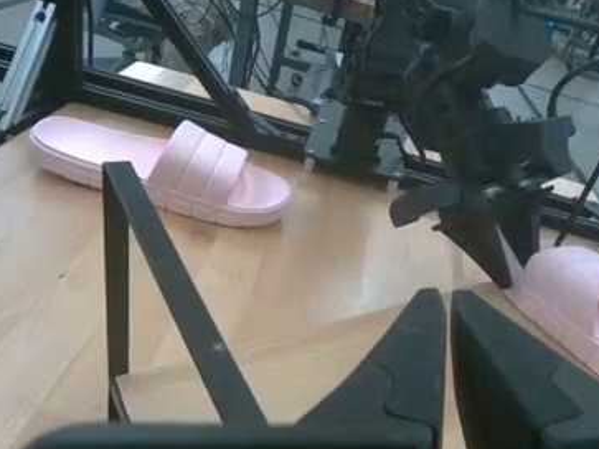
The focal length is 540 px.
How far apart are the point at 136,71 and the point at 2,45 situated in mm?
149

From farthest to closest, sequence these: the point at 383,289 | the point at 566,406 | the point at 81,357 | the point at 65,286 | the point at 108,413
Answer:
the point at 383,289
the point at 65,286
the point at 81,357
the point at 108,413
the point at 566,406

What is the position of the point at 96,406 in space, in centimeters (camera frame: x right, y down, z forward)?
(-11.9, 10.9, 33.8)

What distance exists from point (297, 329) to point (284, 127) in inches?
13.10

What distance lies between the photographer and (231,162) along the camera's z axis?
51.6 centimetres

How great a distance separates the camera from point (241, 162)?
20.55 inches

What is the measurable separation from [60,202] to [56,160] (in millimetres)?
48

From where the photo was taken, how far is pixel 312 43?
127.34 inches

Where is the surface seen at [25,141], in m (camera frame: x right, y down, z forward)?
(-0.269, -0.083, 0.578)

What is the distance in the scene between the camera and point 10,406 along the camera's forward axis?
33.1 centimetres

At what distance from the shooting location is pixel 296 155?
25.80 inches

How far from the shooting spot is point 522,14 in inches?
14.28

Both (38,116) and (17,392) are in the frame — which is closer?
(17,392)

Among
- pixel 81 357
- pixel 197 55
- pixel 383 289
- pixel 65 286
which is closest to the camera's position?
pixel 81 357

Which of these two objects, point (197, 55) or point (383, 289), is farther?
point (197, 55)

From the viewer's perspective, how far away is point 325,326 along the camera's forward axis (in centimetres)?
42.1

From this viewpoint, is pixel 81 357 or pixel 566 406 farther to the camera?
pixel 81 357

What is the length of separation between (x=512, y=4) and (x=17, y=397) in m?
0.408

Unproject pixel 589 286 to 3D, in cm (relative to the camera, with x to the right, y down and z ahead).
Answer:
(21.9, 4.7, 37.3)

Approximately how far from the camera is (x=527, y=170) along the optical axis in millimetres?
415

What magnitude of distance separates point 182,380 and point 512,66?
1.006ft

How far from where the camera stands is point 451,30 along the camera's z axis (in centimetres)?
43.1

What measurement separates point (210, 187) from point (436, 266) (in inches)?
9.16
